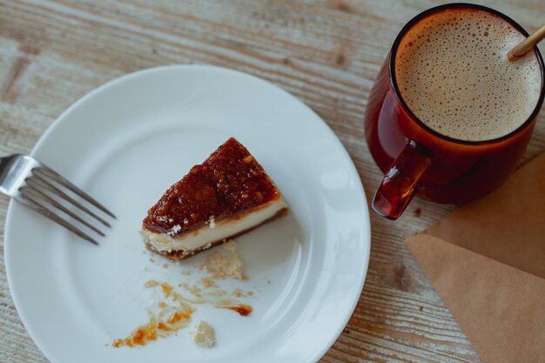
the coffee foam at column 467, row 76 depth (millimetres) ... 443
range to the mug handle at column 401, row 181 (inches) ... 16.9
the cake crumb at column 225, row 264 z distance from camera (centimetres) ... 48.1
